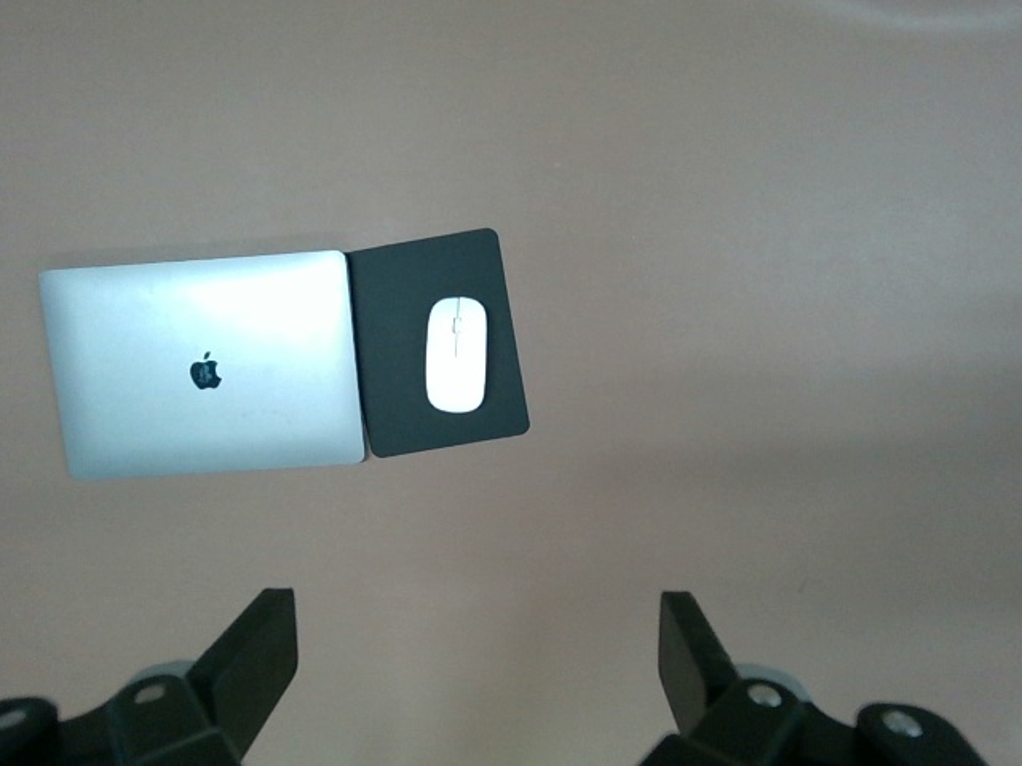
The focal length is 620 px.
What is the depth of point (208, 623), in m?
0.65
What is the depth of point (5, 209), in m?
0.60
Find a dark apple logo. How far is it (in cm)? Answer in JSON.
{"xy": [203, 371], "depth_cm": 60.9}
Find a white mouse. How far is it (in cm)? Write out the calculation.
Position in the image: (455, 331)
Edges: (454, 412), (458, 297)
Apparent size = √((458 - 454)² + (412 - 297)²) = 115 px
True size ≈ 11.3 cm
Distance = focal length × true size / apparent size = 620 × 11.3 / 115 = 60.9 cm
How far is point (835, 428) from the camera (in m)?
0.63
